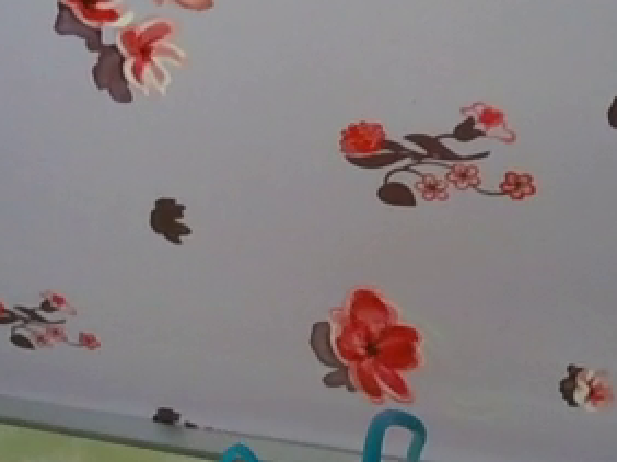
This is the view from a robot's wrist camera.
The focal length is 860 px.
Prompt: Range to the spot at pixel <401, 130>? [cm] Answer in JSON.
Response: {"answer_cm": 51.0}

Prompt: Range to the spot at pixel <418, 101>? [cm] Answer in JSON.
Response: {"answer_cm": 49.3}

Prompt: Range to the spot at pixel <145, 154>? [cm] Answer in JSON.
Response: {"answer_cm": 58.8}

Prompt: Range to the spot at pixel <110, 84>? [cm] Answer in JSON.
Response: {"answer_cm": 55.9}

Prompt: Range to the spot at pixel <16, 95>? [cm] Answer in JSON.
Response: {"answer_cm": 59.1}

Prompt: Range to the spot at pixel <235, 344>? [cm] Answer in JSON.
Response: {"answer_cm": 68.7}

